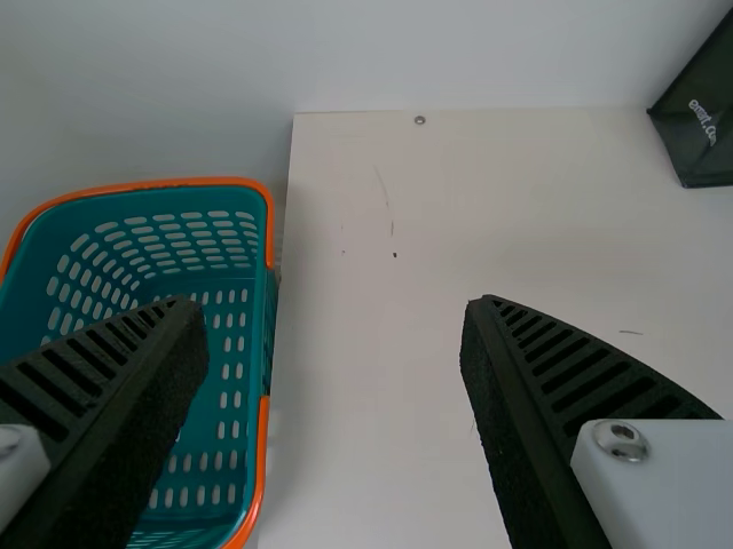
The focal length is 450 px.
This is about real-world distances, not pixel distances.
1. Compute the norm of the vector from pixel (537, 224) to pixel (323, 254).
9.9 inches
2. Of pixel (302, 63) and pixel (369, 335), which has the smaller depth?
pixel (369, 335)
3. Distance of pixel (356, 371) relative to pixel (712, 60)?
20.9 inches
